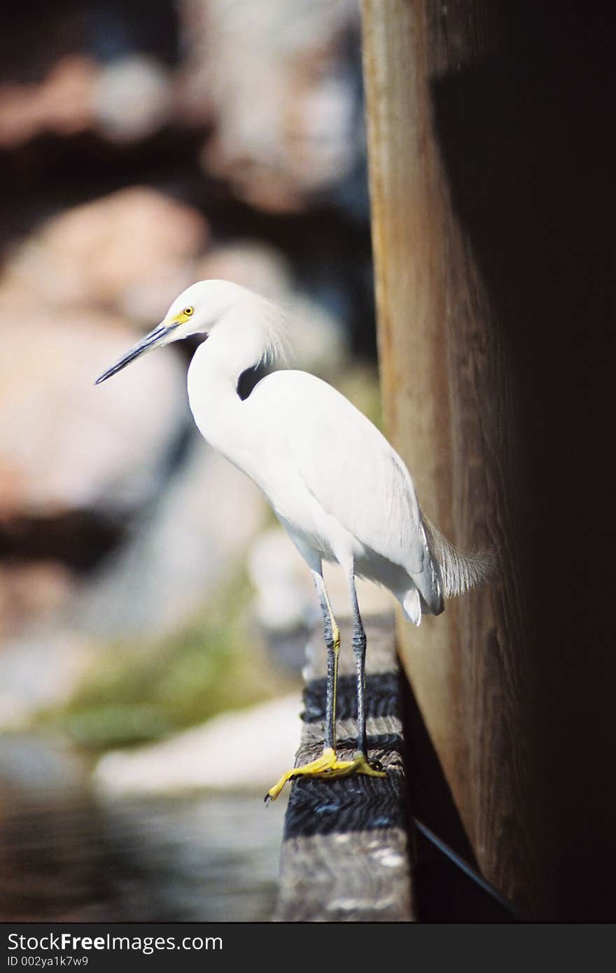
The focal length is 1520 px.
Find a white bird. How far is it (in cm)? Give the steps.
Pixel: (311, 479)
Endpoints: (206, 281), (381, 775)
Size in the image = √((381 - 206)² + (775 - 281)²) = 524 px
Physical size ≈ 54.0 cm
Depth = focal length × physical size / size in the image = 1520 × 54.0 / 524 = 156.6 cm
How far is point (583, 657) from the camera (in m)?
1.745
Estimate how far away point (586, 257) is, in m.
1.729
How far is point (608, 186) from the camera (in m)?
1.733
